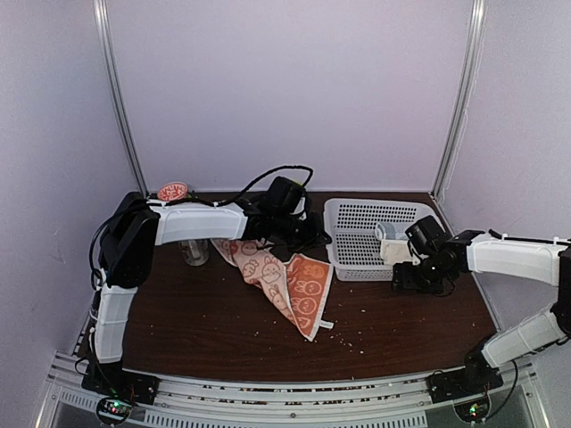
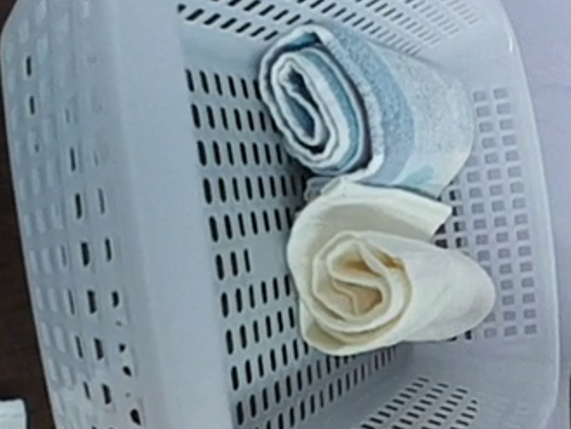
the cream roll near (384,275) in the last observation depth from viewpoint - 9.7 inches
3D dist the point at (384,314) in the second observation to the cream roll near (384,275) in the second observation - 0.7 inches
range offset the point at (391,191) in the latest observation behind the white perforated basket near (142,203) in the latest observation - 7.5 inches
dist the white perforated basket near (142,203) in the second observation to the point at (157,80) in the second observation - 0.8 inches
